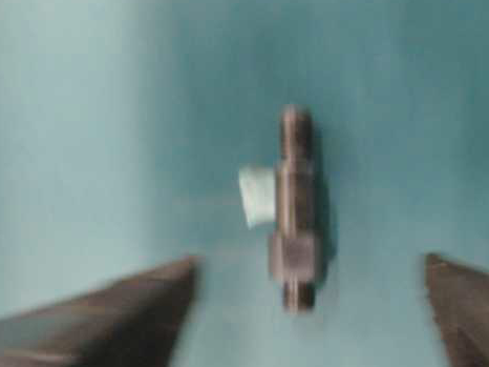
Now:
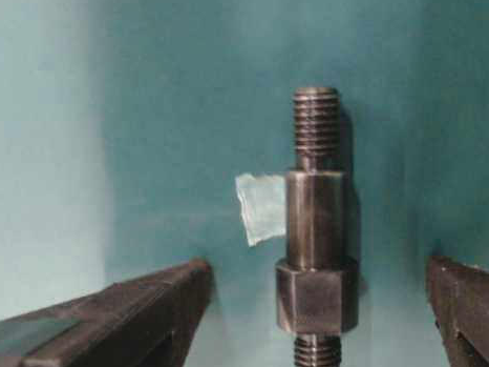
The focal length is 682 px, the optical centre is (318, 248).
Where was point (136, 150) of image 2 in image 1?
[167, 151]
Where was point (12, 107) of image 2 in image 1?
[79, 121]
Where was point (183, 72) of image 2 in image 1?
[200, 95]
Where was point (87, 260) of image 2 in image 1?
[129, 232]
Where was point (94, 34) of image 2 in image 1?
[139, 69]
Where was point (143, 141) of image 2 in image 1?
[171, 144]
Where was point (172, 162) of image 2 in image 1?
[192, 159]
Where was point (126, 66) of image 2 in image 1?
[161, 92]
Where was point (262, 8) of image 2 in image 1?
[256, 51]
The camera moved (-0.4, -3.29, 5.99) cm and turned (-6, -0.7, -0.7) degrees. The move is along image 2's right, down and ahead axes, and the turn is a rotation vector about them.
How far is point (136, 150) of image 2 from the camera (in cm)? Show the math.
Match in image 1: (167, 151)
Lens distortion: small
Corrected for the turn = (167, 151) rotated by (6, 0.7, 0.7) degrees = (174, 75)
Disparity in y = 75 - 150 = -75 px
Pixels from centre = 75 - 248 = -173 px
Depth = (focal length × move down - pixels from centre × move ahead) / disparity = (682 × (-3.29) - (-173) × 5.99) / (-75) = (-2243.78 - (-1036.27)) / (-75) = -1207.51 / (-75) = 16.1 cm
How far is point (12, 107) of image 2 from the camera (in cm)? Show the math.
Match in image 1: (79, 121)
Lens distortion: small
Corrected for the turn = (79, 121) rotated by (6, 0.7, 0.7) degrees = (84, 43)
Disparity in x = 84 - 12 = 72 px
Pixels from centre = 84 - 318 = -234 px
Depth = (focal length × move right - pixels from centre × move ahead) / disparity = (682 × (-0.4) - (-234) × 5.99) / 72 = (-272.8 - (-1401.66)) / 72 = 1128.86 / 72 = 15.7 cm
